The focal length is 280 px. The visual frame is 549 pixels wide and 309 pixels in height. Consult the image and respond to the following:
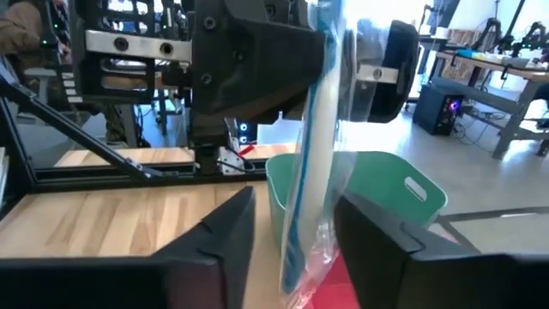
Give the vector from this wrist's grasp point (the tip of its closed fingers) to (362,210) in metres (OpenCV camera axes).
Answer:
(0.016, -0.001, -0.026)

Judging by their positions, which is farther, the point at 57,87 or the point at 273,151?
the point at 57,87

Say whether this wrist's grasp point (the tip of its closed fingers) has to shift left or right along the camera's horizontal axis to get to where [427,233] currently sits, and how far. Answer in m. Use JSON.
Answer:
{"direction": "right", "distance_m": 0.028}

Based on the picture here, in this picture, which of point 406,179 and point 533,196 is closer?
point 406,179

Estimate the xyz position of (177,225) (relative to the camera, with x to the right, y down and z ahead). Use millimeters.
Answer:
(-172, 132, 506)

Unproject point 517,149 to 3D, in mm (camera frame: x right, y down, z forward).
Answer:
(2610, -27, 2955)

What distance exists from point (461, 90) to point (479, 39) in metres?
0.632

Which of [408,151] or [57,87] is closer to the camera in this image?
[57,87]

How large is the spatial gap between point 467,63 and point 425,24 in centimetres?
93.0

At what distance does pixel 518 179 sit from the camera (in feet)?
7.907

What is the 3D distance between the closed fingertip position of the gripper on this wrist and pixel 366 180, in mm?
496

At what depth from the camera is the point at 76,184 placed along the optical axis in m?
0.572

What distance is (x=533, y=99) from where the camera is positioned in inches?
99.68

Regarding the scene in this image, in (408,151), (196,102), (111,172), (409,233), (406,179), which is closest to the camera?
(409,233)

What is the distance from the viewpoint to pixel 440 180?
233.6 cm

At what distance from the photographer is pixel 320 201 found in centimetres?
8.7

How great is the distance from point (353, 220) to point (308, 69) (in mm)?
49

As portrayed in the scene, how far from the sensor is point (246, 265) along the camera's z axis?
89 millimetres

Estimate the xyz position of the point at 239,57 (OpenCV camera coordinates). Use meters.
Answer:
(-0.016, -0.044, 0.130)

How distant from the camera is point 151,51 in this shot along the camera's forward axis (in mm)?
133

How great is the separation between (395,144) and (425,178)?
2.645 metres

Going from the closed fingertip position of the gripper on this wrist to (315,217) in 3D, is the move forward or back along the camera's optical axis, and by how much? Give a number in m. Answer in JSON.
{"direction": "back", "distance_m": 0.020}

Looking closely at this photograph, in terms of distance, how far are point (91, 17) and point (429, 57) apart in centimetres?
413.2

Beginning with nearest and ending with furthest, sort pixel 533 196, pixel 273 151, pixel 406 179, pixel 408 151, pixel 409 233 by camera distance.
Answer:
pixel 409 233, pixel 406 179, pixel 273 151, pixel 533 196, pixel 408 151

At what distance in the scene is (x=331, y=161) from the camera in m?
0.086

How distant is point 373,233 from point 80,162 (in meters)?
0.752

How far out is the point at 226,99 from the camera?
0.130 metres
